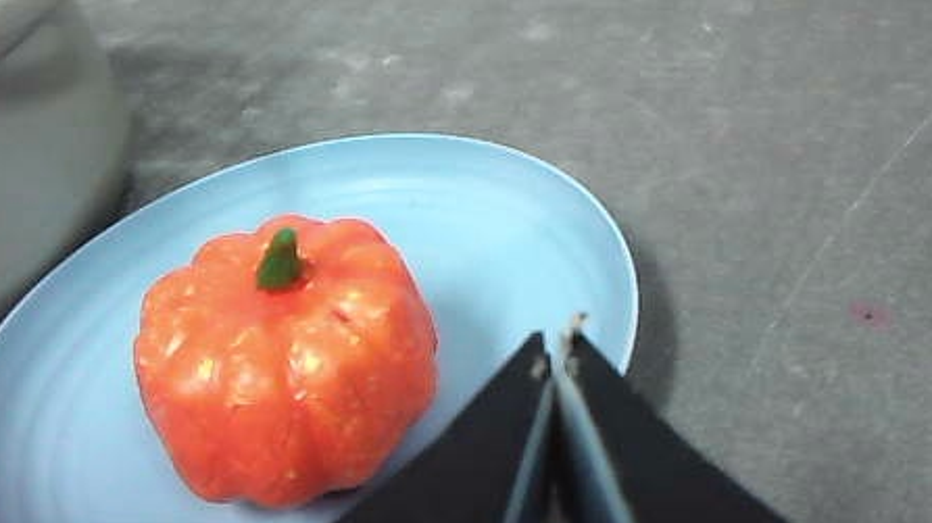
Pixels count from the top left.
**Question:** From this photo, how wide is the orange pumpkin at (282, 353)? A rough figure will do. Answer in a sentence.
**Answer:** A grasp on the orange pumpkin at (282, 353) requires a jaw opening of about 74 mm.

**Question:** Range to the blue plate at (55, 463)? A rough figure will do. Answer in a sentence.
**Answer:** The range from the camera to the blue plate at (55, 463) is 271 mm.

